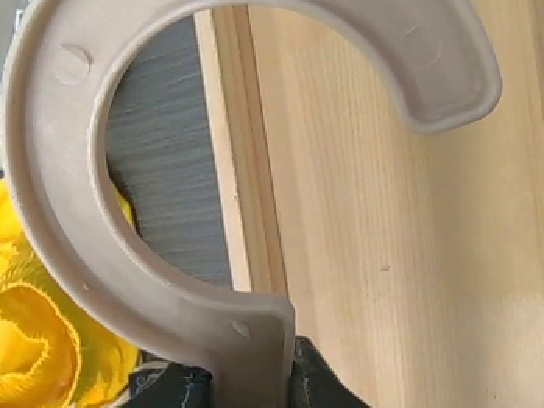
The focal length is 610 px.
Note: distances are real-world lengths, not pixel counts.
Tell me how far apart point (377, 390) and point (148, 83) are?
31.8cm

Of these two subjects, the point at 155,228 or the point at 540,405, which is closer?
the point at 540,405

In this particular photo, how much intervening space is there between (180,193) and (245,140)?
4.11 inches

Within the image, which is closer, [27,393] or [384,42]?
[384,42]

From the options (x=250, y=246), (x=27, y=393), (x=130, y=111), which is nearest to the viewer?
(x=250, y=246)

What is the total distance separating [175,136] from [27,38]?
42.7cm

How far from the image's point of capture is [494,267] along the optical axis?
382mm

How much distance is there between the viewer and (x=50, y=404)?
1.652ft

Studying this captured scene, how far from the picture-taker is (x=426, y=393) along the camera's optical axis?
0.41 metres

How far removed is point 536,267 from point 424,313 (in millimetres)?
78

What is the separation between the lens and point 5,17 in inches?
16.12

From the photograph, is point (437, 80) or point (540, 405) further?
point (540, 405)

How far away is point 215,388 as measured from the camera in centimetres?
11.1

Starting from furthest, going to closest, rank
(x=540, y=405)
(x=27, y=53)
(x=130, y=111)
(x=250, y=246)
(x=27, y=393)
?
(x=130, y=111) → (x=27, y=393) → (x=250, y=246) → (x=540, y=405) → (x=27, y=53)

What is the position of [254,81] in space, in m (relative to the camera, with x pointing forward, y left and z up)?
(0.465, 0.013, 0.090)

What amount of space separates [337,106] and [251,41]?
8.8 cm

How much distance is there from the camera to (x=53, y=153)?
0.10m

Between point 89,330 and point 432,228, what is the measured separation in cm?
29.7

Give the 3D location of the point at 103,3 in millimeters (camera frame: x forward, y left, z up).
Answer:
(99, 26, 31)

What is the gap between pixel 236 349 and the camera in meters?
0.11

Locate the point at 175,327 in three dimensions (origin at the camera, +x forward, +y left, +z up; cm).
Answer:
(10.9, 1.8, -2.3)

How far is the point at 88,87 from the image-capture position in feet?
0.33

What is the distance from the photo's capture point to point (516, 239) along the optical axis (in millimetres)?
374
